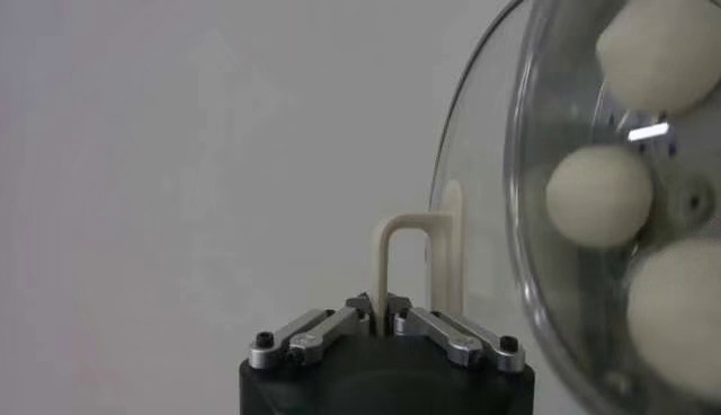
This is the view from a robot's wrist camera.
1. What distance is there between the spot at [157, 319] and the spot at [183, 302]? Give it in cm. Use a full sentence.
The segment joining the spot at [157, 319] and the spot at [183, 302] has a length of 4.4 centimetres.
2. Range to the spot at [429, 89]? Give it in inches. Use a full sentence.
Along the camera's viewing axis, the spot at [429, 89] is 19.9 inches out.
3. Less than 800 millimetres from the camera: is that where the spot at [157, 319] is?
Yes.
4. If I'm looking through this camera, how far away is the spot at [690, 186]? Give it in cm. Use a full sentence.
Measured from the camera, the spot at [690, 186] is 22.0 centimetres away.
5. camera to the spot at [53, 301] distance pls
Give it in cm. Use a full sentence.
The camera is separated from the spot at [53, 301] by 51.5 centimetres.
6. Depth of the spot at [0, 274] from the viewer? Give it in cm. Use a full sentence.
In this image, the depth of the spot at [0, 274] is roughly 52.0 centimetres.
